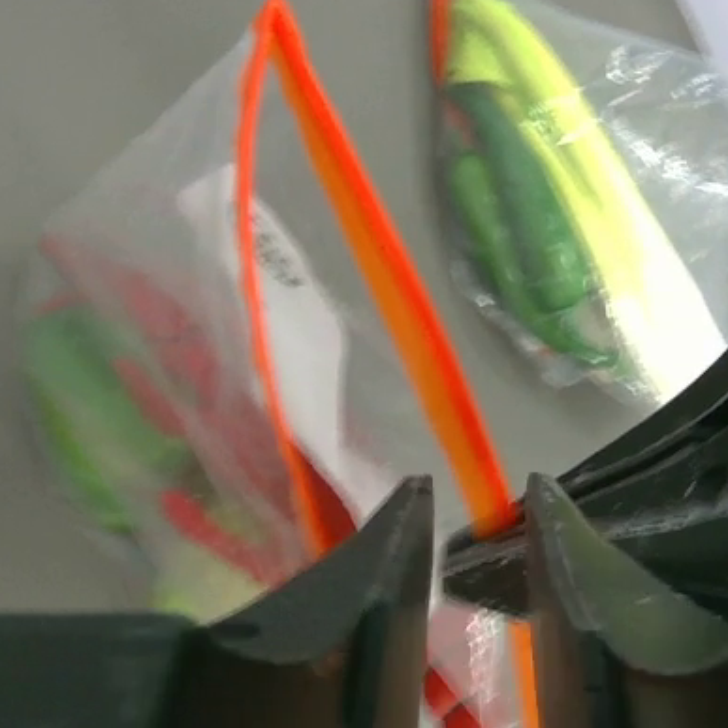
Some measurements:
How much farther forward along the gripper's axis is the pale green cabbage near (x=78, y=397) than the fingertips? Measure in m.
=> about 0.123 m
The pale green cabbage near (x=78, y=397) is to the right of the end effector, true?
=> no
